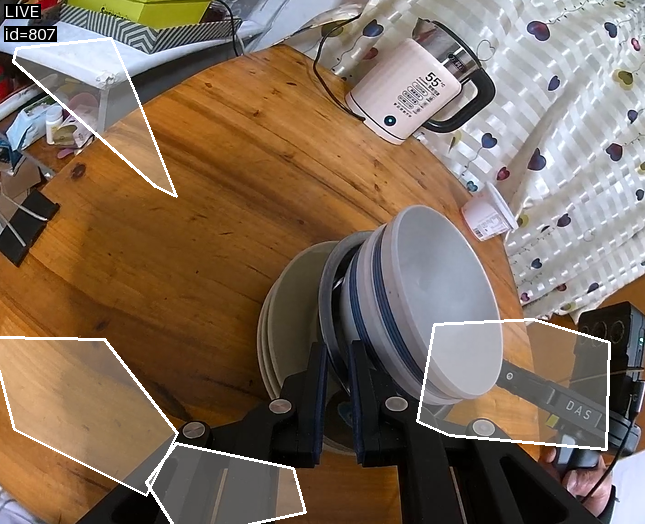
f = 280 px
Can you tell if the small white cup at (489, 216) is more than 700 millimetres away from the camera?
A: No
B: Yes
A: No
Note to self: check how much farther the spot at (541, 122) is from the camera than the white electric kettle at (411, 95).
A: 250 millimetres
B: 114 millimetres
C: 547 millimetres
B: 114 millimetres
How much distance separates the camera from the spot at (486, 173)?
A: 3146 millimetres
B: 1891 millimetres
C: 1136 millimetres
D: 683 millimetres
D: 683 millimetres
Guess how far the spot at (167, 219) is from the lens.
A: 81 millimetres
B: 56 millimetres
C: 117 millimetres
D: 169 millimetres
D: 169 millimetres
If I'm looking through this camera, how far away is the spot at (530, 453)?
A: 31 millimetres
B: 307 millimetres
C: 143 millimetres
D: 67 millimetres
B: 307 millimetres
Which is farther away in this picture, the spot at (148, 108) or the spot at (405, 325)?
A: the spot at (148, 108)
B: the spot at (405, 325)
A: the spot at (148, 108)
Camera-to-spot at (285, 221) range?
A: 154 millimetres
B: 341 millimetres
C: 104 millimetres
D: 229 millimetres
D: 229 millimetres
